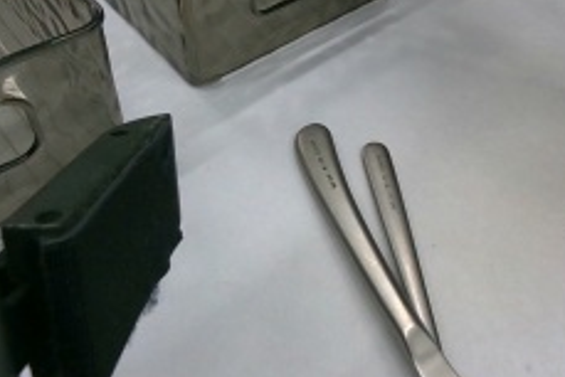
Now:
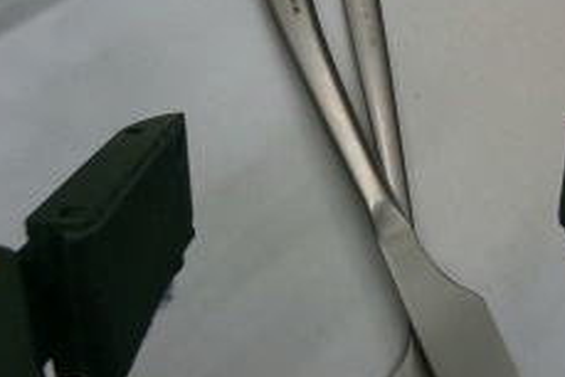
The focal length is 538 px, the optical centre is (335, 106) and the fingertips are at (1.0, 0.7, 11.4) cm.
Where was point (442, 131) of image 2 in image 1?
[457, 273]
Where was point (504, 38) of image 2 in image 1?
[498, 195]
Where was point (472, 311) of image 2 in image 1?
out of view
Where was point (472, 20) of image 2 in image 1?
[470, 184]
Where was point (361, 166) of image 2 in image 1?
[393, 300]
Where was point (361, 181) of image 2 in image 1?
[394, 311]
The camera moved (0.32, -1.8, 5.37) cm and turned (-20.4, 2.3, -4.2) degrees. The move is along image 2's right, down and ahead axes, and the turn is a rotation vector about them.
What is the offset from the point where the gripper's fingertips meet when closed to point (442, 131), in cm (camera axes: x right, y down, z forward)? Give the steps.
Match in image 1: (457, 273)
Lens distortion: small
Corrected for the turn = (457, 273) rotated by (20.4, -2.3, 4.2) degrees = (424, 83)
Disparity in y = 83 - 131 = -48 px
Pixels from centre = 83 - 106 = -23 px
Depth = (focal length × move down - pixels from centre × move ahead) / disparity = (538 × (-1.8) - (-23) × 5.37) / (-48) = (-968.4 - (-123.51)) / (-48) = -844.89 / (-48) = 17.6 cm
Right of the camera = (x - centre x) × depth / focal length = (442 - 335) × 17.6 / 538 = 3.5 cm
Down from the camera = (y - centre y) × depth / focal length = (131 - 106) × 17.6 / 538 = 0.8 cm
Offset = (right, down, depth) - fingertips = (3.5, 0.8, 17.6) - (1.0, 0.7, 11.4) = (2.5, 0.1, 6.2) cm
Between the fingers? no
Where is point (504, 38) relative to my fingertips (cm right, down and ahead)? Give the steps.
Match in image 1: (498, 195)
Lens distortion: small
Corrected for the turn = (498, 195) rotated by (20.4, -2.3, 4.2) degrees = (475, 13)
Disparity in x = 475 - 504 = -29 px
Pixels from centre = 475 - 335 = 140 px
Depth = (focal length × move right - pixels from centre × move ahead) / disparity = (538 × 0.32 - 140 × 5.37) / (-29) = (172.16 - 751.8) / (-29) = -579.64 / (-29) = 20.0 cm
Right of the camera = (x - centre x) × depth / focal length = (504 - 335) × 20.0 / 538 = 6.3 cm
Down from the camera = (y - centre y) × depth / focal length = (38 - 106) × 20.0 / 538 = -2.5 cm
Offset = (right, down, depth) - fingertips = (6.3, -2.5, 20.0) - (1.0, 0.7, 11.4) = (5.3, -3.2, 8.6) cm
Between the fingers? no
